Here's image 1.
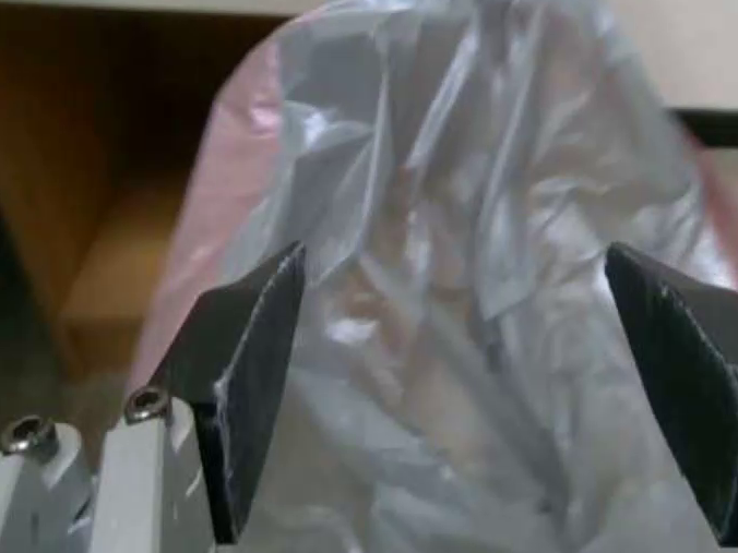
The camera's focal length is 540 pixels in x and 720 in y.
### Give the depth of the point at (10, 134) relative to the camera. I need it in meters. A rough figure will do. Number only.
0.42

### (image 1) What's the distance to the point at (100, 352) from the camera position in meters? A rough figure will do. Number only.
0.52

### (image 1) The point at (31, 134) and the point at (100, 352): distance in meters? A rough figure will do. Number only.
0.16

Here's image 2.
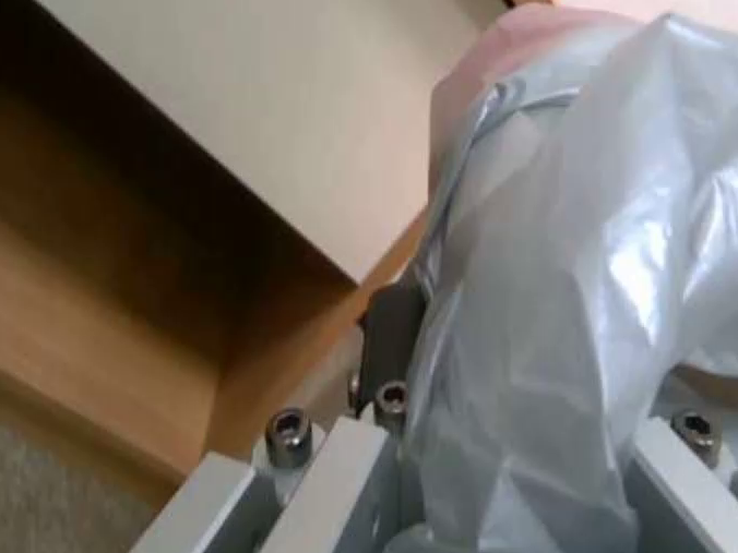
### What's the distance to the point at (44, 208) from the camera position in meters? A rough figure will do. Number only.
0.46

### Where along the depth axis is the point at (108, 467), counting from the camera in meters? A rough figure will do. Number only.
0.44

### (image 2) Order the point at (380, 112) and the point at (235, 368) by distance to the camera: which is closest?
point at (380, 112)

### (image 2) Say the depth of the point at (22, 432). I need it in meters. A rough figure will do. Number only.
0.43

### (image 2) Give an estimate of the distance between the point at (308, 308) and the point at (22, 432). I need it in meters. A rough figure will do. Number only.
0.24

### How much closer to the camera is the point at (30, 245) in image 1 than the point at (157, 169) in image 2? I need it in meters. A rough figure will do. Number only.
0.11

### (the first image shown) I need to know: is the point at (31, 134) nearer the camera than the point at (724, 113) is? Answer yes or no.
Yes

